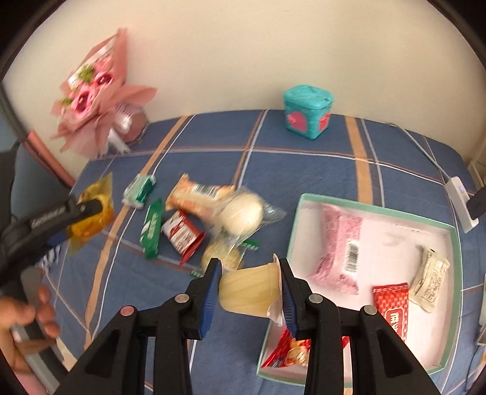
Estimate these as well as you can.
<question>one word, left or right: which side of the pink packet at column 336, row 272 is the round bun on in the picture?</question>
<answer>left</answer>
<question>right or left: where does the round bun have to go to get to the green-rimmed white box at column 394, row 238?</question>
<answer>right</answer>
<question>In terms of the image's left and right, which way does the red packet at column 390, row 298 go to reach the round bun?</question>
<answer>left</answer>
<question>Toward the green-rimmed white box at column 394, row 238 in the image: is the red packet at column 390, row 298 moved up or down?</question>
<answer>up</answer>
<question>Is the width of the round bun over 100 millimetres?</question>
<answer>no</answer>
